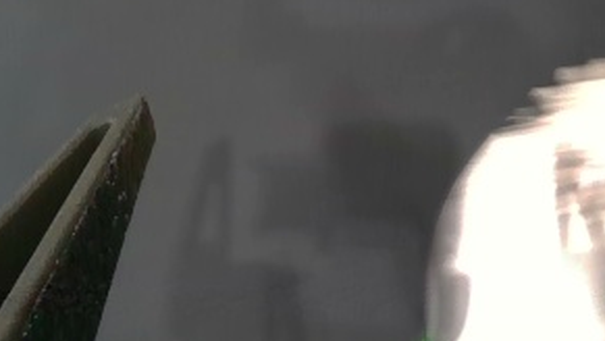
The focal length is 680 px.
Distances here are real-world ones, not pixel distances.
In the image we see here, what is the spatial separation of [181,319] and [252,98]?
6.9 centimetres

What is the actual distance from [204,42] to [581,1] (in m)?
0.11

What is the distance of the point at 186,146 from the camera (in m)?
0.20

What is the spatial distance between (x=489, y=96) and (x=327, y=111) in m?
0.05

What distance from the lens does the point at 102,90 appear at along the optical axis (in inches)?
8.01

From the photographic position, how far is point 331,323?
0.668ft

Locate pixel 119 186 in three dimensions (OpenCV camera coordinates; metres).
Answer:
(-0.030, 0.002, 0.113)

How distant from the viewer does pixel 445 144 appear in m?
0.20

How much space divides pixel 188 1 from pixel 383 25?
5.8 centimetres

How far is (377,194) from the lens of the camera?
201mm

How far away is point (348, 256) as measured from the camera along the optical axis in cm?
20.3

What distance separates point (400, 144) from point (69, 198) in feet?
0.39

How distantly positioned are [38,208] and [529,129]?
141mm

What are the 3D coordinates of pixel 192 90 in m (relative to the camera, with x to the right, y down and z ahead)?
(-0.032, -0.024, 0.202)

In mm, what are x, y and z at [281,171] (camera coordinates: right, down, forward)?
(-6, 0, 202)

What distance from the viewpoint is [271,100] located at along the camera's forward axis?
202mm

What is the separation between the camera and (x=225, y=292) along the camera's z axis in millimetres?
205

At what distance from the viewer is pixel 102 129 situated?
115 mm
